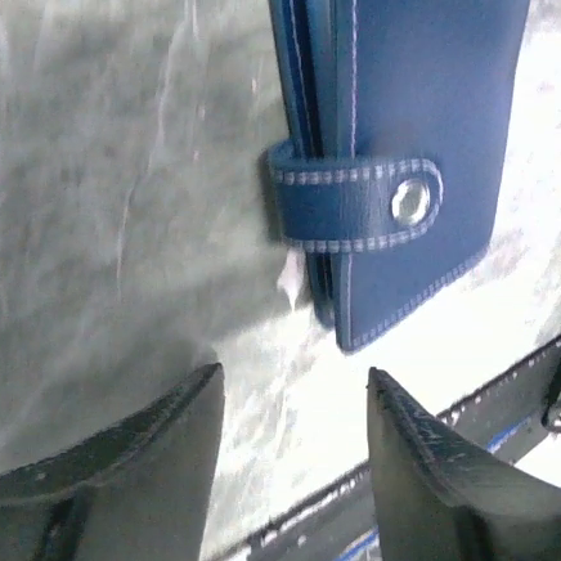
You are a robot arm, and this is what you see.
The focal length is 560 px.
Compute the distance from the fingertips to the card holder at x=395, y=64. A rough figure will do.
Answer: 81 mm.
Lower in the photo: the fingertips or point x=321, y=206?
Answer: The fingertips.
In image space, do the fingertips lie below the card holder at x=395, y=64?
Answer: Yes.
